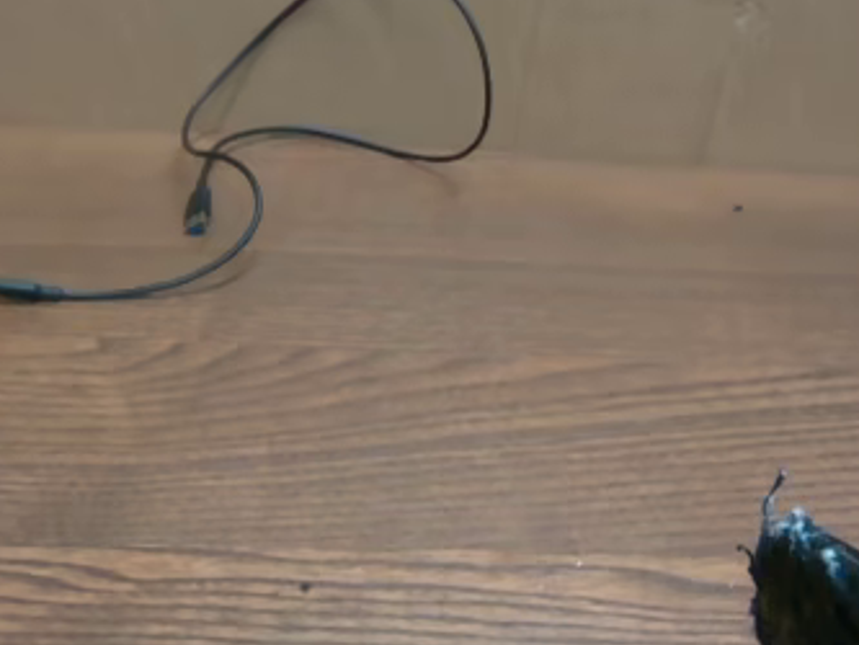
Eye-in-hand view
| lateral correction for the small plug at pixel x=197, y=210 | left |
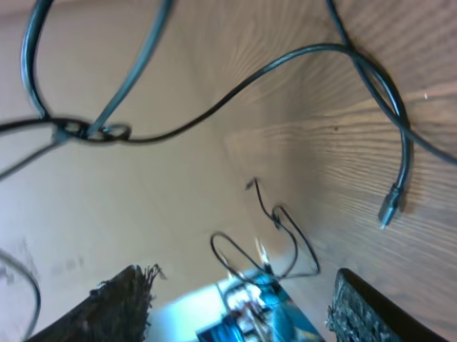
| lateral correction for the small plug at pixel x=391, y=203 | right |
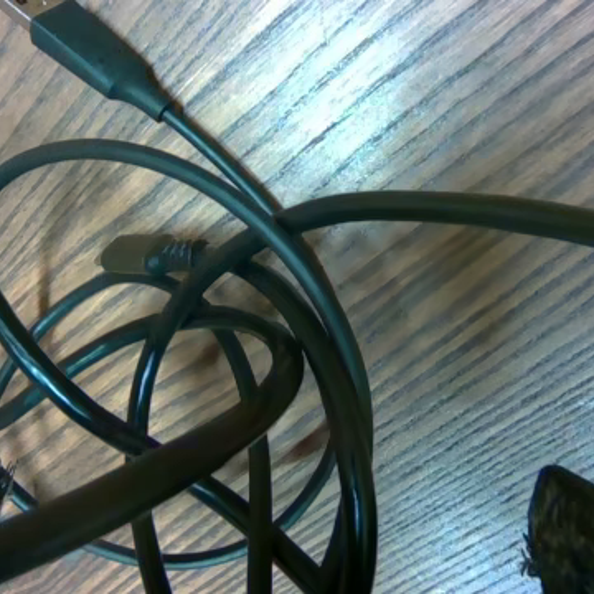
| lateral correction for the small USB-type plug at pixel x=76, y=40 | left |
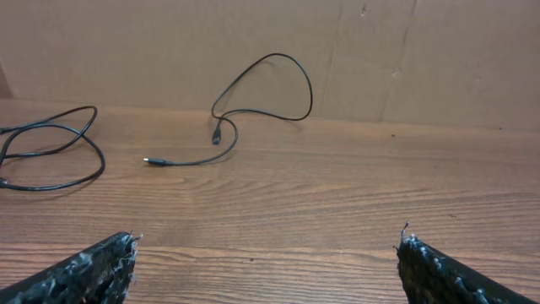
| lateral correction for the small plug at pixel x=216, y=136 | left |
